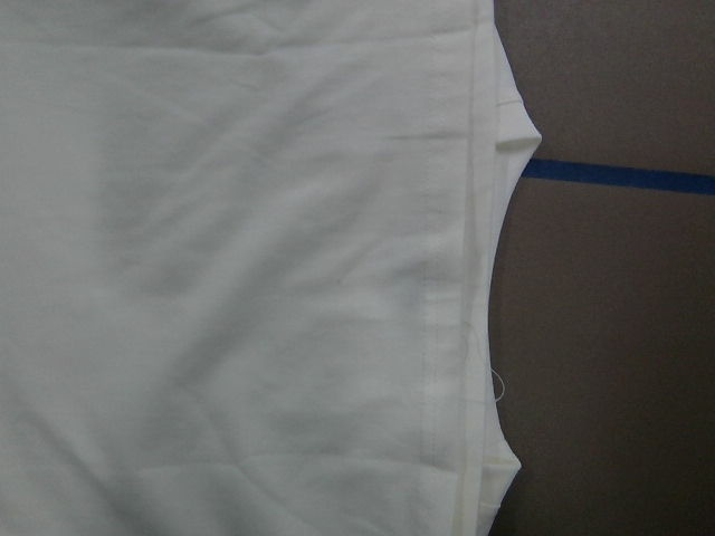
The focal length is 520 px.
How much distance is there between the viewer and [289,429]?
0.27 meters

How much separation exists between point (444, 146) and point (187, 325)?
0.529ft

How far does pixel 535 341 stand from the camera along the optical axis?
265 millimetres

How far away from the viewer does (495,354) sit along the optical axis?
0.27 metres

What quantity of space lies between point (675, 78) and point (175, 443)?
319mm

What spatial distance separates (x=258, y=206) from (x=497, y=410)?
6.36 inches

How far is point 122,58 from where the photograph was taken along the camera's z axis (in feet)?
0.89

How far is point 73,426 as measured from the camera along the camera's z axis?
0.879 feet

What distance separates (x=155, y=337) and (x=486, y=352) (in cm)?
17.1

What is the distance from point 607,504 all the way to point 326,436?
147mm

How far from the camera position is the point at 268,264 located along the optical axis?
0.27m

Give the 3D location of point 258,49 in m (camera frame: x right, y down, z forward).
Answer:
(-0.052, -0.113, 0.269)

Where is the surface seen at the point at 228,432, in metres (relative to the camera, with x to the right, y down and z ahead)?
(-0.067, 0.086, 0.267)

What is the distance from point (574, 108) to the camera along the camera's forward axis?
0.874 ft

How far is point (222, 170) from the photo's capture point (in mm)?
267

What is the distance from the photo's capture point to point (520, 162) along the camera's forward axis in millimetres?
264

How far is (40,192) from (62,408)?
0.11m

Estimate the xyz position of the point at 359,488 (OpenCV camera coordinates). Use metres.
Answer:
(0.000, 0.114, 0.266)
